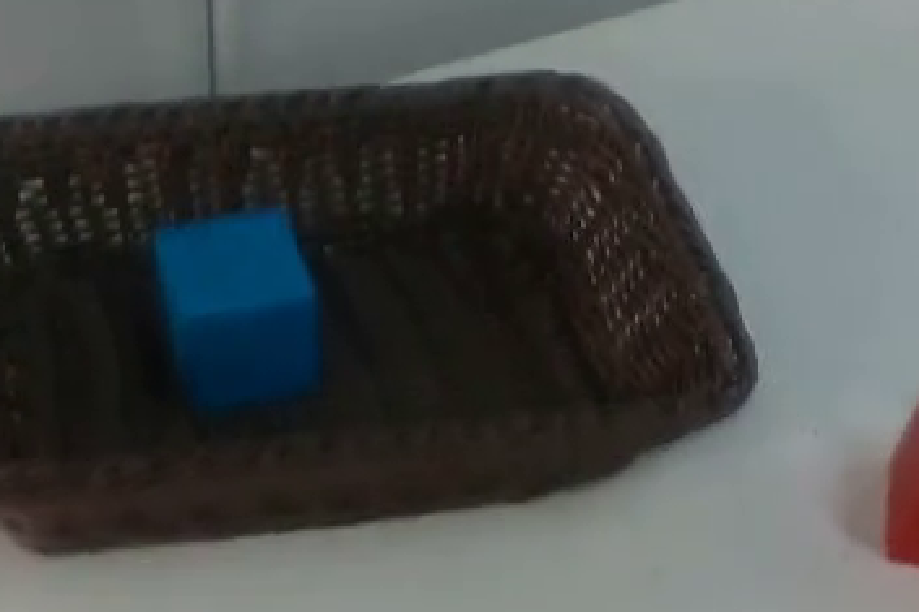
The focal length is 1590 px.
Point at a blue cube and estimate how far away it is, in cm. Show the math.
Location: (238, 308)
Opposite edges: (223, 218), (257, 405)
Span in the image = √((257 − 223)² + (405 − 218)²) = 190 px
Real span ≈ 6.9 cm
Distance from the camera = focal length × real span / span in the image = 1590 × 6.9 / 190 = 57.7 cm
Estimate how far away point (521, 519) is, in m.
0.579
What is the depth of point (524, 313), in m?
0.631
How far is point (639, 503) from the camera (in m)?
0.585
